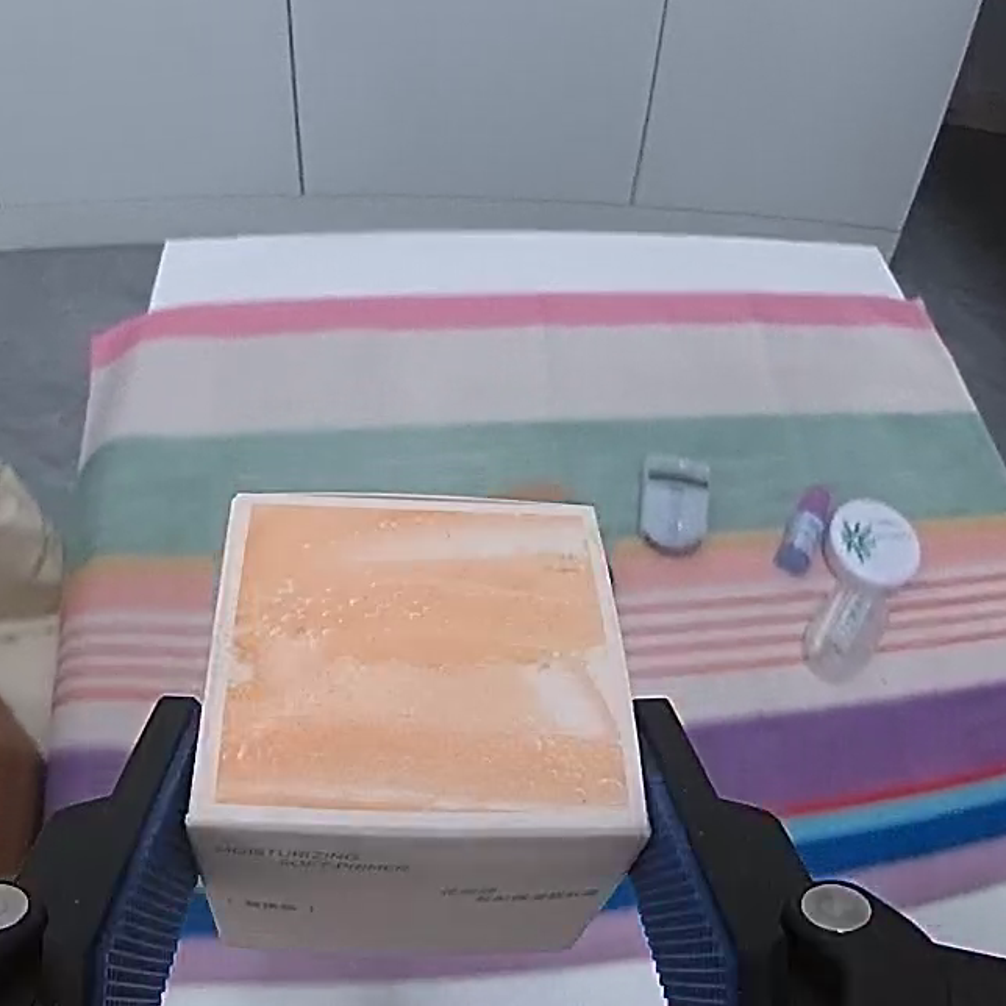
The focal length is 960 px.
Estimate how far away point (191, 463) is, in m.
0.536
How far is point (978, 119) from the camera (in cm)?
169.4
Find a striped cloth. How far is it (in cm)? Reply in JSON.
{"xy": [963, 761], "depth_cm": 41.8}
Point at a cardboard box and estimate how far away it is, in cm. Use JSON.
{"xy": [416, 761], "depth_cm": 10.2}
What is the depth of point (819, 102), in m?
1.143
